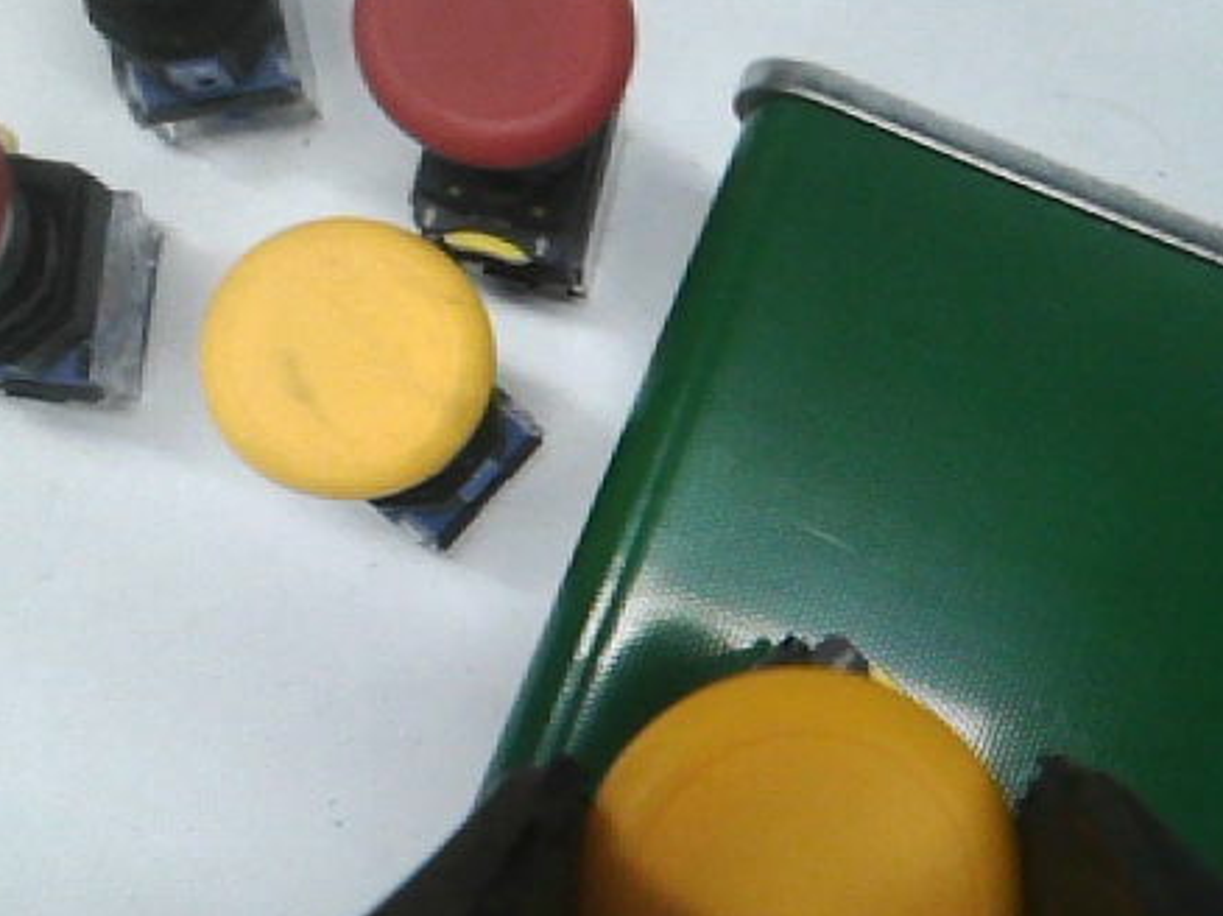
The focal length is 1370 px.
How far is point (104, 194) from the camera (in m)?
0.23
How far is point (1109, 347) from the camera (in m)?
0.20
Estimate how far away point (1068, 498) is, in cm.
19.8
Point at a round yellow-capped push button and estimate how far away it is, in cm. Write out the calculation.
Location: (344, 347)
Endpoints: (202, 358), (492, 358)
Span in the image = 492 − 202 = 290 px
Real span ≈ 3.7 cm
Distance from the camera = focal length × real span ÷ span in the image = 1370 × 3.7 ÷ 290 = 17.5 cm
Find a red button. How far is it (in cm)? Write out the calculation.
Location: (495, 46)
Endpoints: (358, 55), (632, 55)
Span in the image = 632 − 358 = 274 px
Real span ≈ 3.7 cm
Distance from the camera = focal length × real span ÷ span in the image = 1370 × 3.7 ÷ 274 = 18.5 cm
